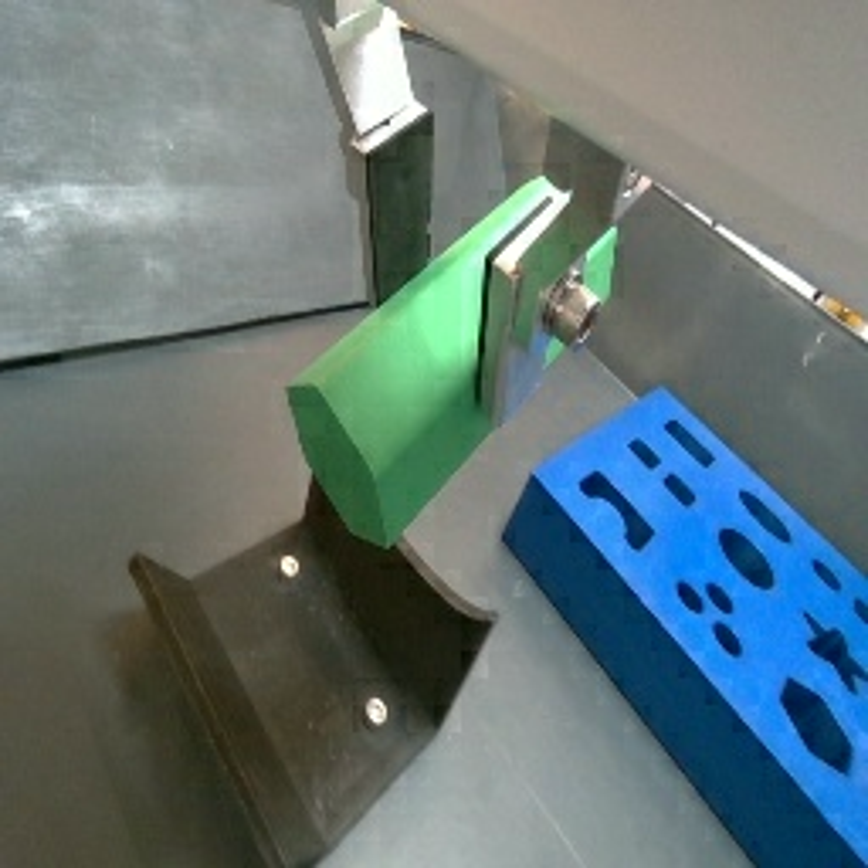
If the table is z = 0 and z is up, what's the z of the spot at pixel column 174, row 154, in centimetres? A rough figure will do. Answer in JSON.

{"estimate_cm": 7}

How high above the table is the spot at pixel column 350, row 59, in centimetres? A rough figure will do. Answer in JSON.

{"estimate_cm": 21}

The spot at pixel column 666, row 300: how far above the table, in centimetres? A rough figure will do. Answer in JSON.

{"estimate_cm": 8}

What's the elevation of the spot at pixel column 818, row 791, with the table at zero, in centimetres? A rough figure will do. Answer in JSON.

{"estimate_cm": 5}

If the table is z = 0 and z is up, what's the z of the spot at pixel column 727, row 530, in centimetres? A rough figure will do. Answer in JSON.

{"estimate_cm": 5}

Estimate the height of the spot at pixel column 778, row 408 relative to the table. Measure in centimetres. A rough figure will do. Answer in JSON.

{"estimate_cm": 7}

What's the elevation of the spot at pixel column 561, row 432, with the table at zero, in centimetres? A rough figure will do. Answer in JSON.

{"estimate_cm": 0}

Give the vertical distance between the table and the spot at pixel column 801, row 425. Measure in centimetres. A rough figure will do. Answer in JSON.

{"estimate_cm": 7}

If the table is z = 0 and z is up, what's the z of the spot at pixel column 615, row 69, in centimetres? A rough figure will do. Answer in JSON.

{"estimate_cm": 24}

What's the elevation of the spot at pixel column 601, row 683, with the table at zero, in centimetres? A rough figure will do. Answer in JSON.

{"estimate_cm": 0}

